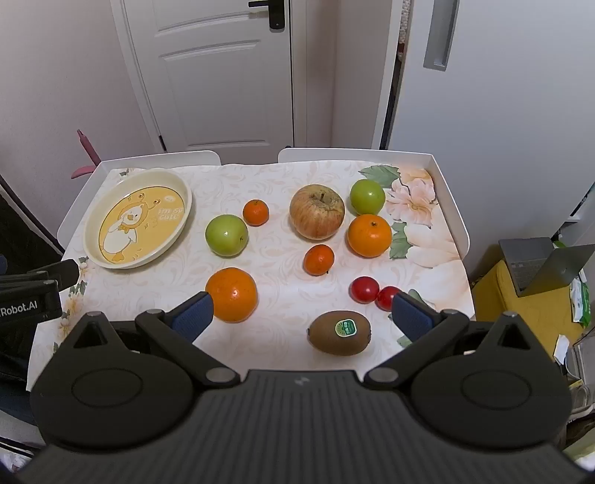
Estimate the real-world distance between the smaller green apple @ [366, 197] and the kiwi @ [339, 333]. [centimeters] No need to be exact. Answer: 19 cm
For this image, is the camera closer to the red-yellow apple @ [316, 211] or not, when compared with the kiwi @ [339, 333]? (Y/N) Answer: N
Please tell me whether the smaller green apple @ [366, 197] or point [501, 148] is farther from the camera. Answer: point [501, 148]
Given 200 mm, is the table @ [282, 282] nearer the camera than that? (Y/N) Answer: N
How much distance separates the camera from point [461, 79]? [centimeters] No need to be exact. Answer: 39 cm
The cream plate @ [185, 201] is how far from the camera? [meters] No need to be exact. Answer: 0.40 m
